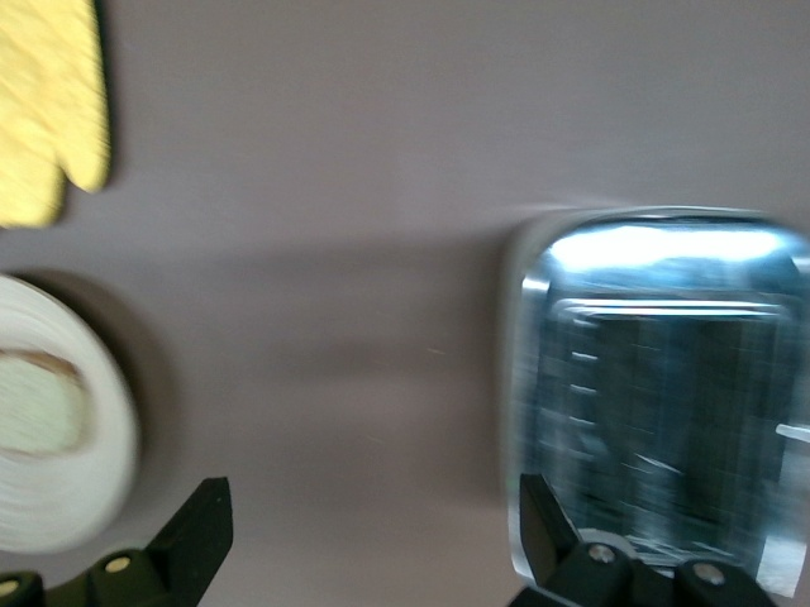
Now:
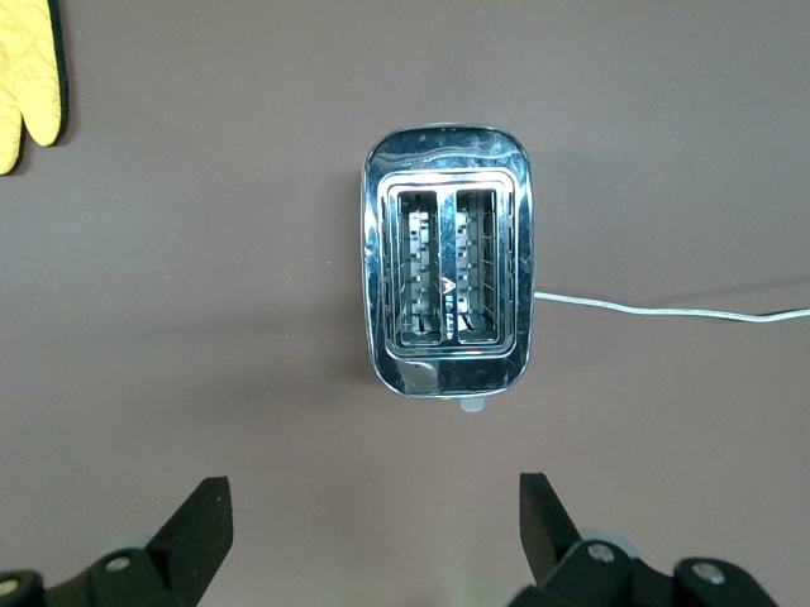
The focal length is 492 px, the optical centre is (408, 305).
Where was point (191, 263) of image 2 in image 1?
[257, 341]
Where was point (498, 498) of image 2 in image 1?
out of view
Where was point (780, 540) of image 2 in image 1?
out of view
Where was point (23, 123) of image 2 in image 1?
[61, 161]
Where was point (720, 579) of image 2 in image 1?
on the gripper
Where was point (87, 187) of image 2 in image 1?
[134, 241]
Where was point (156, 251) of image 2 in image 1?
[214, 323]
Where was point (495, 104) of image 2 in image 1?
[689, 140]
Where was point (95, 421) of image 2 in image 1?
[141, 517]
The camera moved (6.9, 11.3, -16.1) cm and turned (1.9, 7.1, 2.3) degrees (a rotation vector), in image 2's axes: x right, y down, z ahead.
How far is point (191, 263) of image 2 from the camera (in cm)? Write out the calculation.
Same point in image 1: (257, 341)
Lens distortion: small
With the camera's turn undone = (257, 341) rotated by (-1.9, -7.1, -2.3) degrees = (189, 367)
Shift in y = 367 - 263 = 104 px
Pixels from centre = 367 - 305 = 62 px
Depth = (focal length × move down - pixels from centre × move ahead) / shift = (492 × 11.3 - 62 × (-16.1)) / 104 = (5559.6 - (-998.2)) / 104 = 6557.8 / 104 = 63.1 cm
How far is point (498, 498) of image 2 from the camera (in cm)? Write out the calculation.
Same point in image 1: out of view, so can't triangulate
Estimated depth ≈ 66.9 cm
